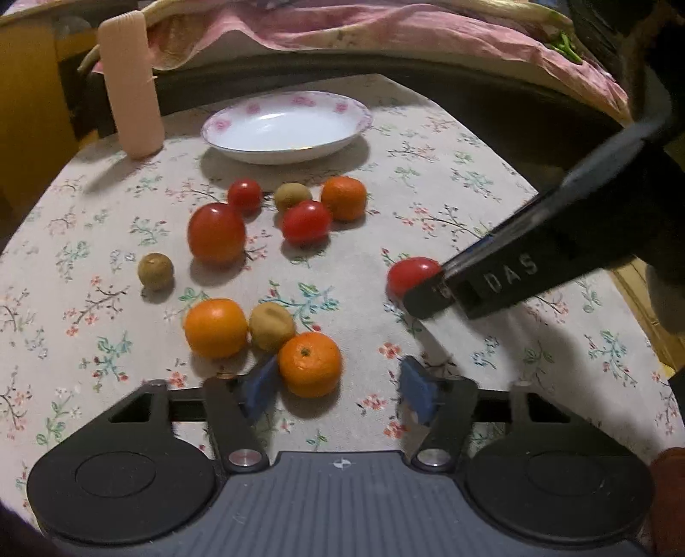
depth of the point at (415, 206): 10.1 inches.
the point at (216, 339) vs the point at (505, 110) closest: The point at (216, 339).
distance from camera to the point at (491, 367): 6.5 inches.
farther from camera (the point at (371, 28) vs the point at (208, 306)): The point at (371, 28).
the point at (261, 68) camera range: 13.9 inches.
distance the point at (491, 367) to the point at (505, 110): 20.8 inches.
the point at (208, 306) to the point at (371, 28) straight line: 16.4 inches.
